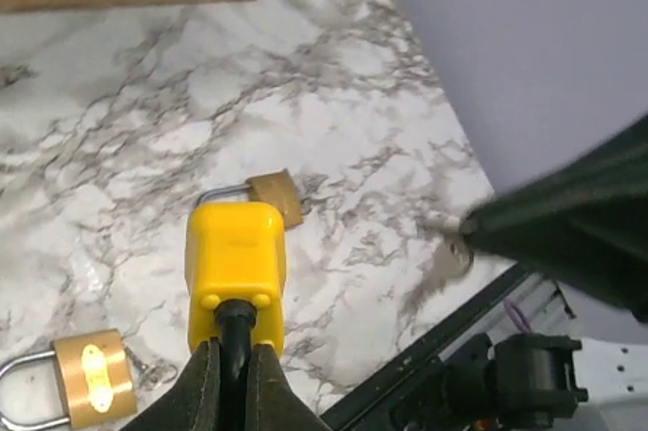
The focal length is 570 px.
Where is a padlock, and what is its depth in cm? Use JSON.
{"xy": [93, 372], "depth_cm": 41.3}
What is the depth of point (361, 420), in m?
0.565
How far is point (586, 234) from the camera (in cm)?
21.7
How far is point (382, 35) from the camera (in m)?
0.759
